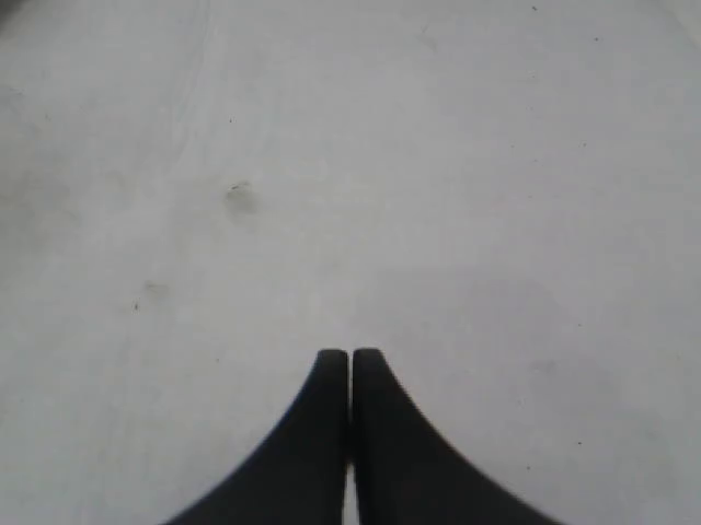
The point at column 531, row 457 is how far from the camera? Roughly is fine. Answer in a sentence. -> Seen from the camera, the point at column 531, row 457 lies at a depth of 21 cm.
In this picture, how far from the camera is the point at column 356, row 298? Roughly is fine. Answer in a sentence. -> In this image, the depth of the point at column 356, row 298 is roughly 24 cm.
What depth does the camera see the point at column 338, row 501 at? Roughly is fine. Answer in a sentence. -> In camera coordinates, the point at column 338, row 501 has a depth of 7 cm.
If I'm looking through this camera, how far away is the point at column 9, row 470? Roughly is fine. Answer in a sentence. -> From the viewpoint of this photo, the point at column 9, row 470 is 18 cm away.
